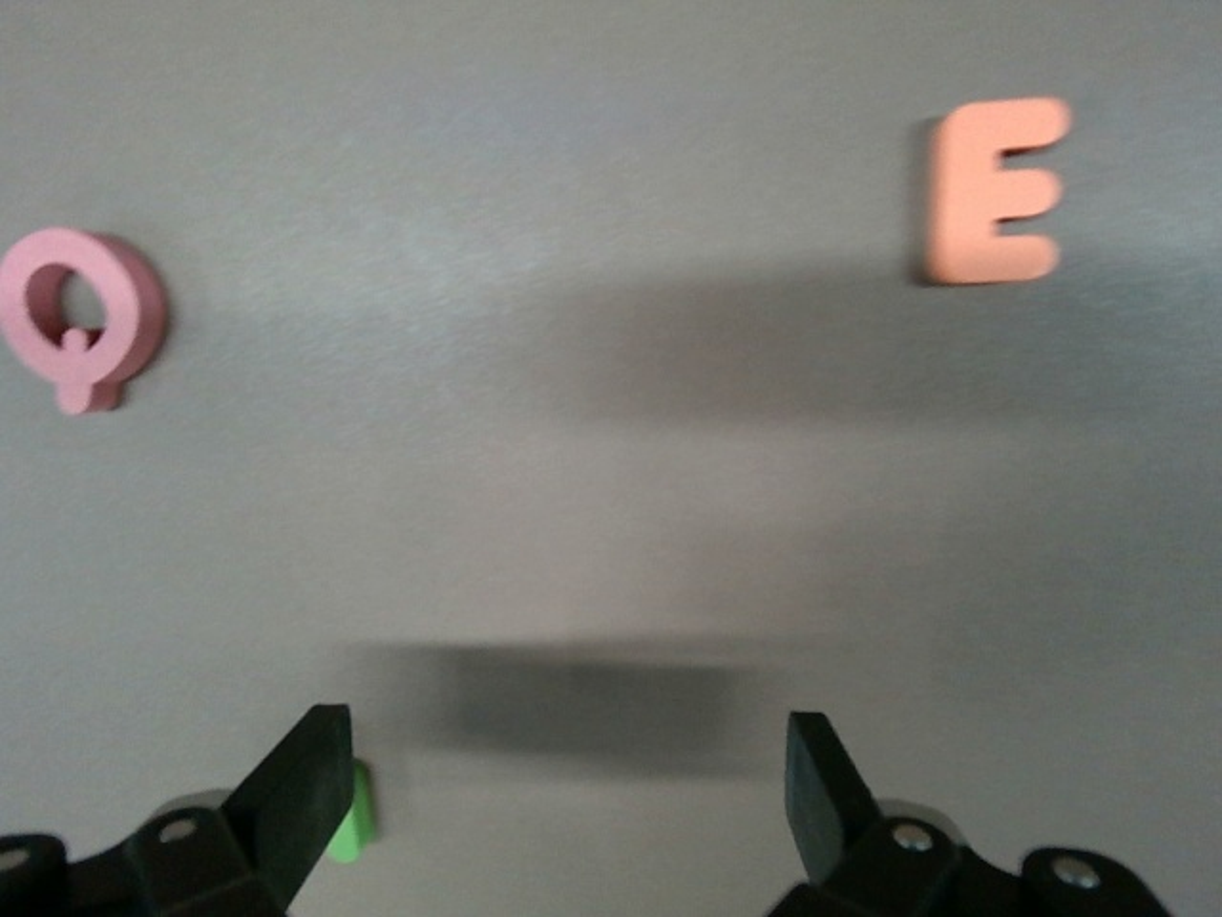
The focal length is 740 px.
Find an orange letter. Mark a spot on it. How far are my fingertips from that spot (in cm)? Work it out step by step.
Where the fingertips would meet: at (570, 746), depth ~ 16.4 cm
Orange letter: at (974, 195), depth ~ 13.7 cm
Forward = object depth - fingertip depth = 13.7 - 16.4 = -2.7 cm
Right of the fingertips ~ 7.7 cm
Down from the fingertips ~ -11.3 cm
Distance = sqrt(forward**2 + right**2 + down**2) = sqrt((-2.7)**2 + 7.7**2 + (-11.3)**2) = 13.9 cm
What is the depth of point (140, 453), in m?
0.17
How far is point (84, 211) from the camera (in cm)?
16.2
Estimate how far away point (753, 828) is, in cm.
17.5
